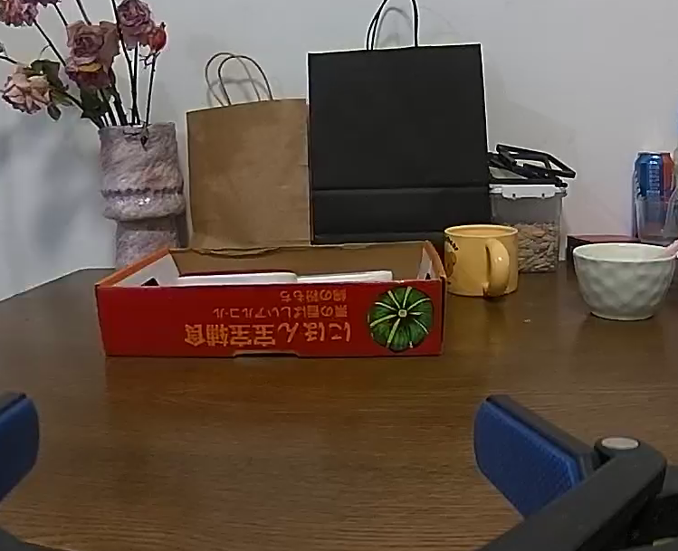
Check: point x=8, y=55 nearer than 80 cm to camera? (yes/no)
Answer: No.
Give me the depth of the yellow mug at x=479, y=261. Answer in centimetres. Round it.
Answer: 82 cm.
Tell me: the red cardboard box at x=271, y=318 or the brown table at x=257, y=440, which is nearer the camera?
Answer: The brown table.
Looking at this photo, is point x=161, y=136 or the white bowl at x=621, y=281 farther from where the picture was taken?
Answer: Point x=161, y=136.
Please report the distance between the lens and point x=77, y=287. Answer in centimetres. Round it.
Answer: 96 cm.
